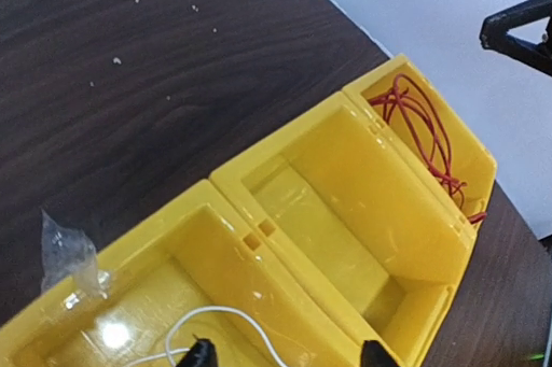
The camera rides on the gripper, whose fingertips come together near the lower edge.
The lateral shift required before the jaws line up with the yellow tray at [345, 213] is 4 cm right.
Depth-wise, along the approach, the yellow tray at [345, 213] lies in front of the fingers by 18 cm.
